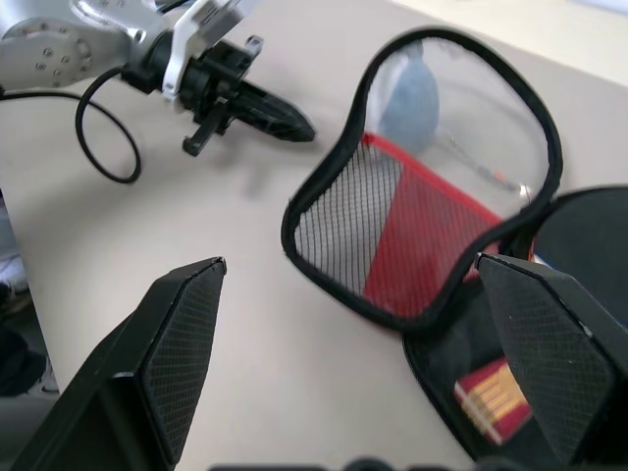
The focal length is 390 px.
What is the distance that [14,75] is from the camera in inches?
9.77

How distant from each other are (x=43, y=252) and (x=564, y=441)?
33.3 cm

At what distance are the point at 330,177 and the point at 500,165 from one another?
0.14 meters

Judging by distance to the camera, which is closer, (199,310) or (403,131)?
(199,310)

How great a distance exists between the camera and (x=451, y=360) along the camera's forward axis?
0.740ft

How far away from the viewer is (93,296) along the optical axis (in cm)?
26.9

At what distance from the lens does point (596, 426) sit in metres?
0.06

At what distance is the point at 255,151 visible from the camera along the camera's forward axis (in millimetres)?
350

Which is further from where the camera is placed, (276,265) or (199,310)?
(276,265)

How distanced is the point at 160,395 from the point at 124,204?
0.944 ft

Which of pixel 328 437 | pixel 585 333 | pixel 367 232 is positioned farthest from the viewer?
pixel 367 232

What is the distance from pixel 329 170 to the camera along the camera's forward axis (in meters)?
0.31

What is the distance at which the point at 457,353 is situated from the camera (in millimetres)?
227

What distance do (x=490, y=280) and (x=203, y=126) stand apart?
0.849ft

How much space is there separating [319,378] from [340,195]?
0.14m

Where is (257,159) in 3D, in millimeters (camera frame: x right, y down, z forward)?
(-45, -67, 343)

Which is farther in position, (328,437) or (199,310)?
(328,437)

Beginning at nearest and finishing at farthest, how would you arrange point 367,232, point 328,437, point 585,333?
point 585,333 → point 328,437 → point 367,232

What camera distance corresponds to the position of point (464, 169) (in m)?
0.31

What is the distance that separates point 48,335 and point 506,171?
0.36 m

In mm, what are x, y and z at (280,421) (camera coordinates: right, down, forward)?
(-16, 103, 212)

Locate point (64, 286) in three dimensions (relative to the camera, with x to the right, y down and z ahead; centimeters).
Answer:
(-17.5, 3.6, 27.4)

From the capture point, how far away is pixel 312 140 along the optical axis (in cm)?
34.7
